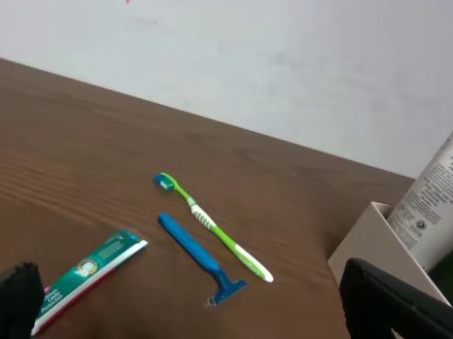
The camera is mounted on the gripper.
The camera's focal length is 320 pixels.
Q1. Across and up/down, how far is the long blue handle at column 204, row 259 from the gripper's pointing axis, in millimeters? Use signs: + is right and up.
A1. [19, -140]

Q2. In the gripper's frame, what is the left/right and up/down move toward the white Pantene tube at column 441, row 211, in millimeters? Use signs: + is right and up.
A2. [208, -72]

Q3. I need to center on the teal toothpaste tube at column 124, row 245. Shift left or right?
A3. left

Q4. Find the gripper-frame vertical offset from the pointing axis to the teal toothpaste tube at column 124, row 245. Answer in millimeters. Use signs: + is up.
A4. -124

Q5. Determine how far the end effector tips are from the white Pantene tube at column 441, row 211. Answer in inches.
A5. 10.3

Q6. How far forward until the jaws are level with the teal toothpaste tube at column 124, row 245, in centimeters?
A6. 16.0

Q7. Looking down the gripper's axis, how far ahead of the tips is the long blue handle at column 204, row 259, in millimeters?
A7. 158

